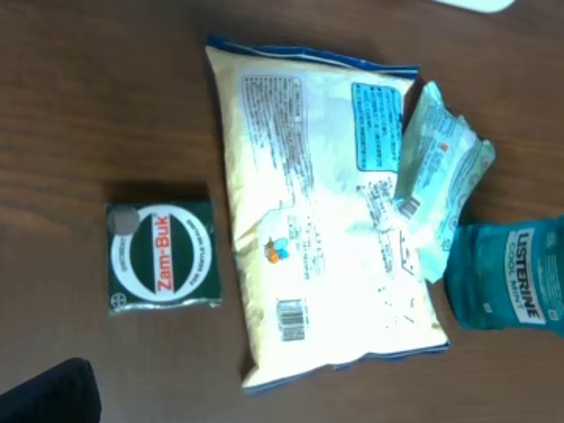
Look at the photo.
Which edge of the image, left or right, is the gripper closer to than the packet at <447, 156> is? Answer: left
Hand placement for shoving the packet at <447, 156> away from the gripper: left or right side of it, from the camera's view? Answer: left
